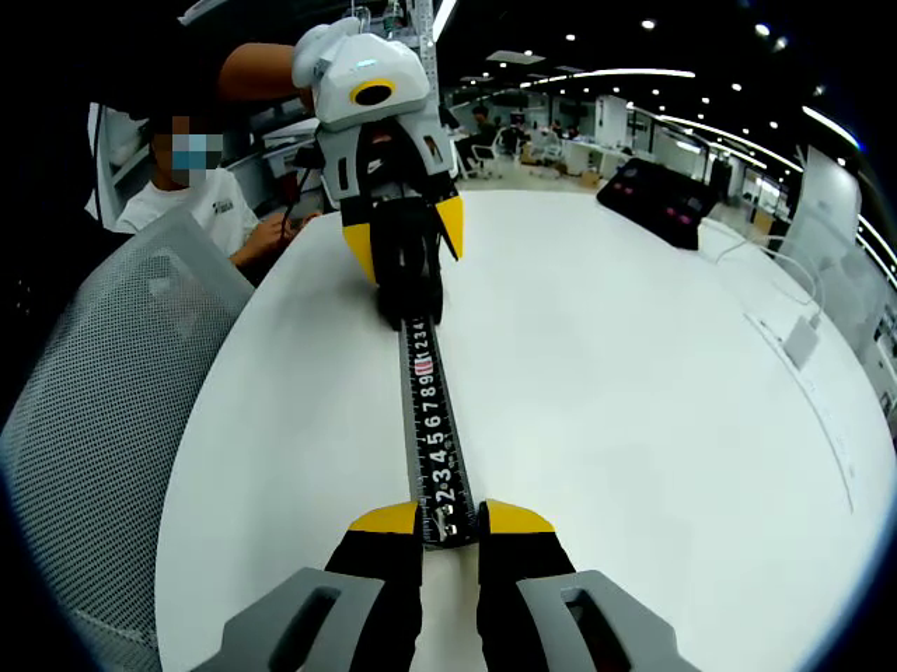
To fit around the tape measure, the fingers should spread 27 mm.
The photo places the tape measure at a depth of 124 mm.
